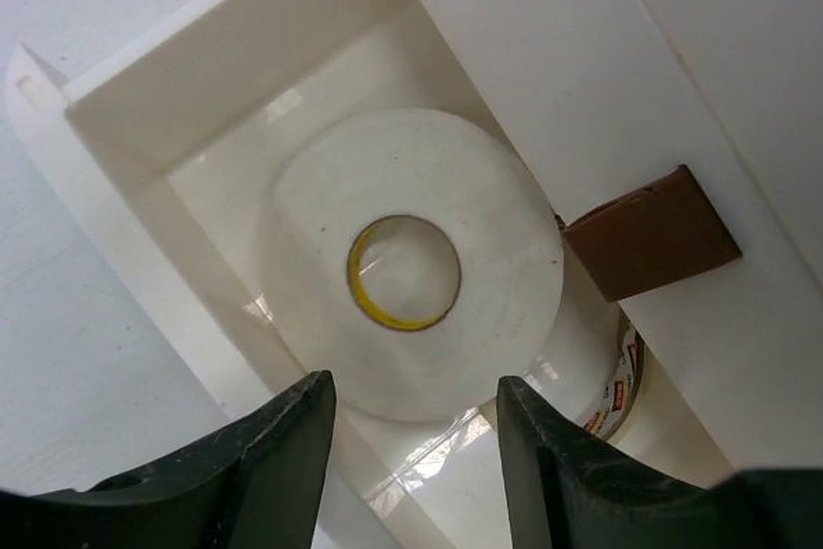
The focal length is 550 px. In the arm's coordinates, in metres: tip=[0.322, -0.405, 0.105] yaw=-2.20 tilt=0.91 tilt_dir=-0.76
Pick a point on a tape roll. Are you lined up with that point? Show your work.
Tape roll: pixel (426, 167)
Going straight down, the gripper lands at: (394, 369)
Gap right in the picture ≈ 0.012 m
Gap up in the picture ≈ 0.079 m
Picture right, in the arm's axes = (cos(yaw), sin(yaw)) = (cos(-2.20), sin(-2.20)) = (-0.589, -0.808)
Picture up, in the arm's axes = (-sin(yaw), cos(yaw)) = (0.808, -0.589)
Move = gap right × picture right + gap up × picture up = 0.012 × (-0.589, -0.808) + 0.079 × (0.808, -0.589) = (0.057, -0.056) m
Goal = tip + move = (0.322, -0.405) + (0.057, -0.056) = (0.379, -0.461) m
Distance to move = √(0.057² + (-0.056)²) = 0.080 m
Lined up (within 0.02 m)? 0.080 ≥ 0.02, so no
